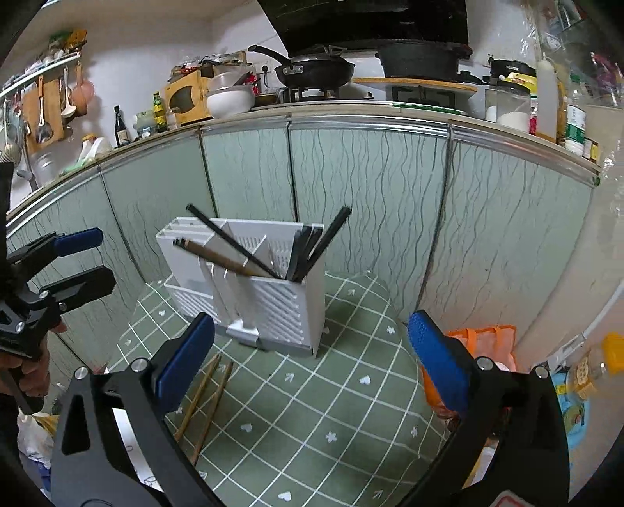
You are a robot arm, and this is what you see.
Is the point at <210, 336> less than 14 centimetres out from the lens? (yes/no)

Yes

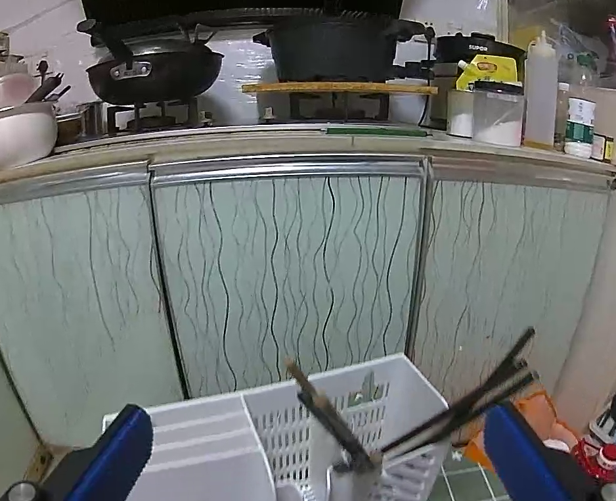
Is the point at <437, 260> less than 200 centimetres out from the lens? (yes/no)

Yes

